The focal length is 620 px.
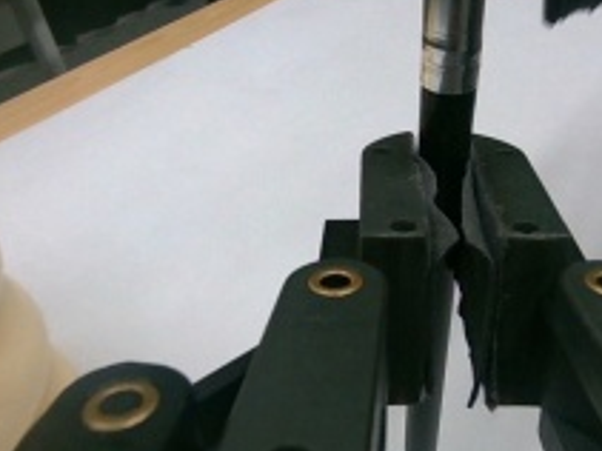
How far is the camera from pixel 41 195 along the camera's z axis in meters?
0.359

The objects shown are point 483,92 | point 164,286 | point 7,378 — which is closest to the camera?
point 7,378

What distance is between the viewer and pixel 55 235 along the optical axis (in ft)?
1.075

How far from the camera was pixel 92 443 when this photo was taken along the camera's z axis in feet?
0.193

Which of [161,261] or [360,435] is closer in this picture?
[360,435]

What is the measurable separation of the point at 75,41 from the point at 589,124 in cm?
226.7

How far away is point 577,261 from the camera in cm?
7.9

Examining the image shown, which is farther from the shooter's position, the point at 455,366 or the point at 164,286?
the point at 164,286

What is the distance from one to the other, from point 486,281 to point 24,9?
1868 millimetres

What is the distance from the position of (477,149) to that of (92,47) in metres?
2.385

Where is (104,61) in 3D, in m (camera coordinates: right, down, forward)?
(-0.162, -0.138, 0.549)

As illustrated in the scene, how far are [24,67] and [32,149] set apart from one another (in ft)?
6.406

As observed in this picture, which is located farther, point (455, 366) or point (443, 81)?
point (455, 366)

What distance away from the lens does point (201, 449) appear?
0.066 m

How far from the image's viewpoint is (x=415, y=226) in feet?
0.277

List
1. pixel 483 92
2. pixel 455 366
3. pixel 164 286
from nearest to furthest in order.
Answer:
1. pixel 455 366
2. pixel 164 286
3. pixel 483 92

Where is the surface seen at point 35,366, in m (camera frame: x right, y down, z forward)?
(-0.073, 0.039, 0.187)

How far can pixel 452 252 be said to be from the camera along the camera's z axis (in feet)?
0.320

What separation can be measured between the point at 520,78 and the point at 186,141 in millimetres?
214

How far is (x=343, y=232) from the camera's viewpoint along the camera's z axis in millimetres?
98

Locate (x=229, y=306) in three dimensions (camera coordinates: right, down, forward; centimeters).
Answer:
(-2.8, 3.4, 26.7)

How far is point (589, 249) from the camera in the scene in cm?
25.7

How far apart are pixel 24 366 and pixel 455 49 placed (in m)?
0.148
